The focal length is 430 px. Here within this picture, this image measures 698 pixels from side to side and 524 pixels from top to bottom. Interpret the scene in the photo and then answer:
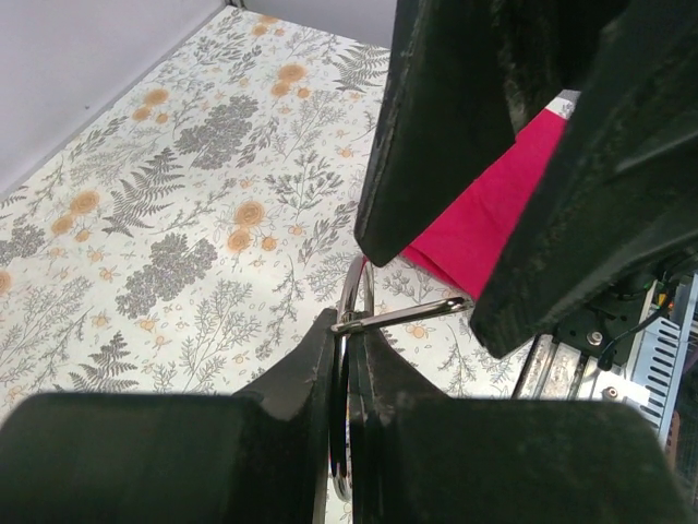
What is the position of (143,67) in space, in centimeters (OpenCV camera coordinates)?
(-35.7, -34.4, 71.9)

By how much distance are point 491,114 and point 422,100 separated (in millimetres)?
25

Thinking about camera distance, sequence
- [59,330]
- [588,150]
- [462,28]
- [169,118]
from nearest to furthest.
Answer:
[588,150] → [462,28] → [59,330] → [169,118]

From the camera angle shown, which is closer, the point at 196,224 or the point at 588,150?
the point at 588,150

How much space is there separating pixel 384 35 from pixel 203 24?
336 mm

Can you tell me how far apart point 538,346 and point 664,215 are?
0.388 metres

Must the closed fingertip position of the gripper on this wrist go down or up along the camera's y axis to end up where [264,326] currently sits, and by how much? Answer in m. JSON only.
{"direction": "down", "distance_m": 0.047}

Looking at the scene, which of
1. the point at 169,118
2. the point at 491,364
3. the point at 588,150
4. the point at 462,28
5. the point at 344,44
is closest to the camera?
the point at 588,150

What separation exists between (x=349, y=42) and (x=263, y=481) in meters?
0.778

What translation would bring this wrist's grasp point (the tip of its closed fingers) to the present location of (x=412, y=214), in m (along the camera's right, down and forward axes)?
(0.019, -0.032, -0.040)

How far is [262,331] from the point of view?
46.5 cm

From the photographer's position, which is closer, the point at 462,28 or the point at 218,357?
the point at 462,28

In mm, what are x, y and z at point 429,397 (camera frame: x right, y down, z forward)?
(6, 10, 34)

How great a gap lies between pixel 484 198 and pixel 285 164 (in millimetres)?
268

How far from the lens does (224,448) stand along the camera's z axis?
0.031 metres

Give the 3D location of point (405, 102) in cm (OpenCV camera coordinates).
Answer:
(1.2, -3.6, 9.3)

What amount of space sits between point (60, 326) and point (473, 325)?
0.547 meters

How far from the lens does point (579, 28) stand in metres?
0.108

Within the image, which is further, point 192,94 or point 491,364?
point 192,94

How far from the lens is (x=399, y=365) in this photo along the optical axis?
9.4cm

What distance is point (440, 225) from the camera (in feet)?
1.618

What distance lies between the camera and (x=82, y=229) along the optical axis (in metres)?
0.553

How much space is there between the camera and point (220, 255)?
51.7 cm

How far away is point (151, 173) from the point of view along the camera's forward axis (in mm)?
594

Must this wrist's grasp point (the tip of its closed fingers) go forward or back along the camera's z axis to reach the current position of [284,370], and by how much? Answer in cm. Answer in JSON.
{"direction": "back", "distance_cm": 5.9}

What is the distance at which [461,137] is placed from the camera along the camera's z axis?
106 mm

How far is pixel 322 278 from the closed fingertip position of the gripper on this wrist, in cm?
34.3
